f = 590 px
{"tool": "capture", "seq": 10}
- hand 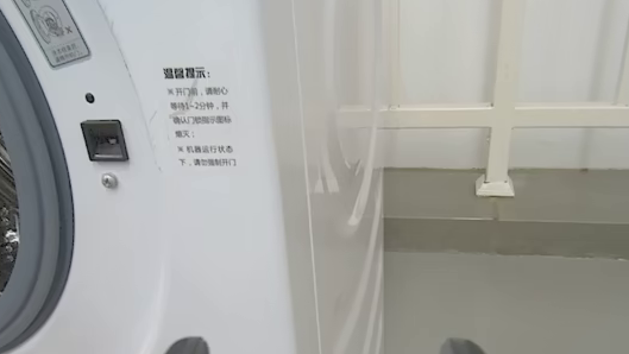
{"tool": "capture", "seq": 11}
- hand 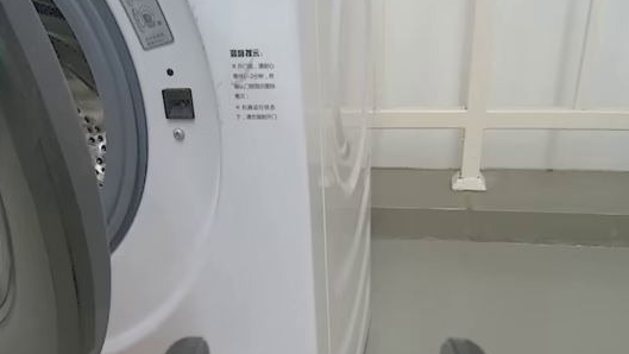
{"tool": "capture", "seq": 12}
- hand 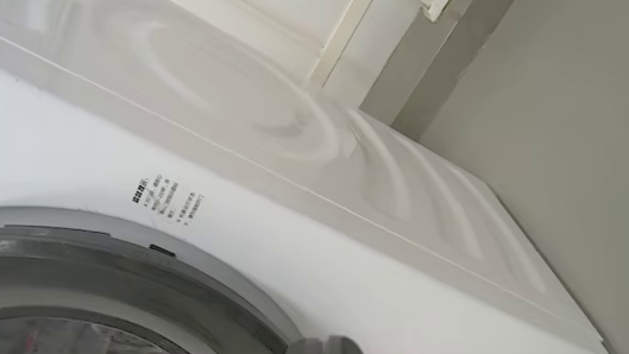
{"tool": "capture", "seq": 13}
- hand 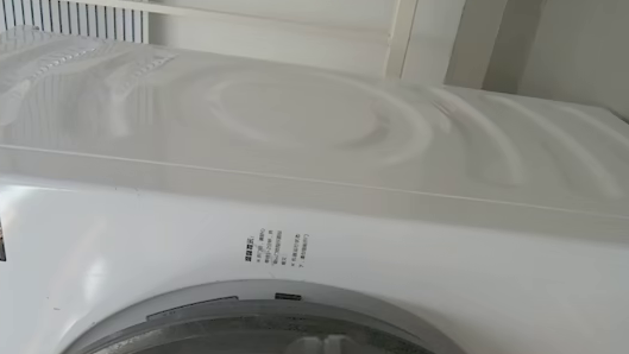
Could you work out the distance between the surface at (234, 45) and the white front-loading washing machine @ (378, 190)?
928 millimetres
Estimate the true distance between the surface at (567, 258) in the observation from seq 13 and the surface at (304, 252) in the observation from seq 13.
205 millimetres
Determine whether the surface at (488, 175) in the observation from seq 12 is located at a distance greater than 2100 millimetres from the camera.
No
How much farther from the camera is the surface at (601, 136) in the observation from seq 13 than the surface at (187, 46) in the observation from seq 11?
318 millimetres
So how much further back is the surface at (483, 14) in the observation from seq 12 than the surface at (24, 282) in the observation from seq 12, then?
791 millimetres
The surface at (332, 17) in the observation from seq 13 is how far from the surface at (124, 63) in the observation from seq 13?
701 millimetres
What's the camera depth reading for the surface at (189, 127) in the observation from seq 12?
487 millimetres
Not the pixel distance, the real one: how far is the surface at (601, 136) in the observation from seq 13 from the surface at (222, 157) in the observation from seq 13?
498 millimetres
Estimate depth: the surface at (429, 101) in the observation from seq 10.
1242 millimetres
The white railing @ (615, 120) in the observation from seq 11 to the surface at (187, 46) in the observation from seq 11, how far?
1117 millimetres
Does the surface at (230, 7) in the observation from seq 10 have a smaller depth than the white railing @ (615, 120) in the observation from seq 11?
Yes
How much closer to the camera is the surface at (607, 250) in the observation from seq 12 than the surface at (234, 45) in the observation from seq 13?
659 millimetres
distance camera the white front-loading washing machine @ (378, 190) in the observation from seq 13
481 millimetres
